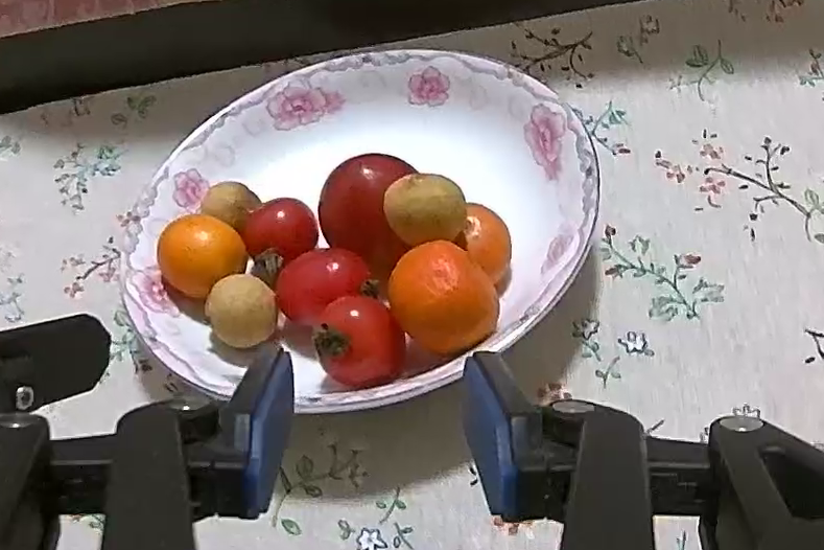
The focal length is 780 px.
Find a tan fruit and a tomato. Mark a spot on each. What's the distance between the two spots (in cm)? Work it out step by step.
Tan fruit: pixel (422, 204), depth ≈ 25.0 cm
Tomato: pixel (358, 337), depth ≈ 23.6 cm
Offset in the image plane ≈ 4.5 cm
Depth offset = 25.0 − 23.6 = 1.4 cm
Total distance = √(offset in the image plane² + depth offset²) = √(4.5² + 1.4²) = 4.7 cm
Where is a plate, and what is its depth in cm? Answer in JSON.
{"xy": [474, 119], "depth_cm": 33.1}
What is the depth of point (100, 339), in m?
0.176
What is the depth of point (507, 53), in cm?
36.9
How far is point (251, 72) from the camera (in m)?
0.413
